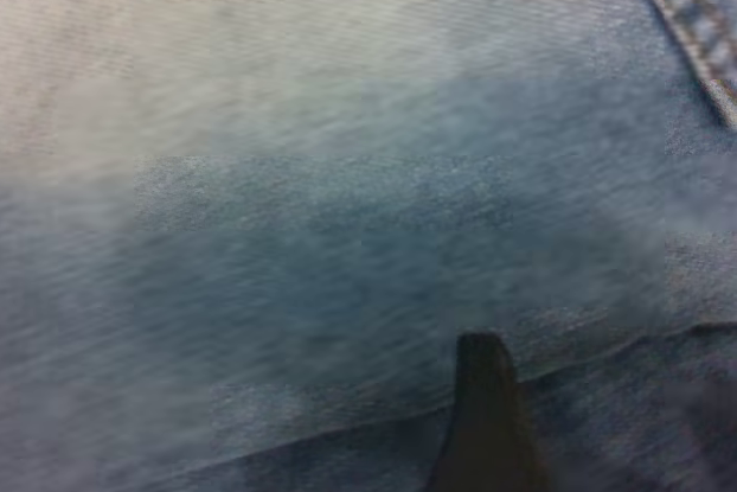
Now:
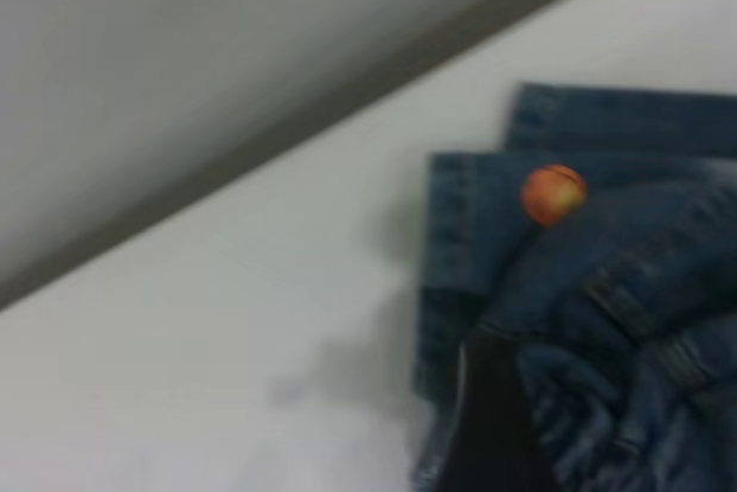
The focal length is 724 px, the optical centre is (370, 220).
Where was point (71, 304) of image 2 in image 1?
out of view
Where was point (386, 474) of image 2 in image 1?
out of view
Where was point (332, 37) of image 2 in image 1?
out of view
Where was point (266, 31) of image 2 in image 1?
out of view
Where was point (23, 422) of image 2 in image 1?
out of view
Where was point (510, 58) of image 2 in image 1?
out of view
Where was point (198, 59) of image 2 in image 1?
out of view
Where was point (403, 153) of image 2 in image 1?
out of view
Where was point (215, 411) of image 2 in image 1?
out of view
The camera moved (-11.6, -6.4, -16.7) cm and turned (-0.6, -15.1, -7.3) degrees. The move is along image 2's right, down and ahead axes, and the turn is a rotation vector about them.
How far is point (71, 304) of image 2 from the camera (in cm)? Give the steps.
In image 1: out of view, so can't triangulate
Depth by eye ≈ 37.2 cm
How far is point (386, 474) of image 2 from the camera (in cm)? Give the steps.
In image 1: out of view, so can't triangulate
Depth by eye ≈ 31.6 cm
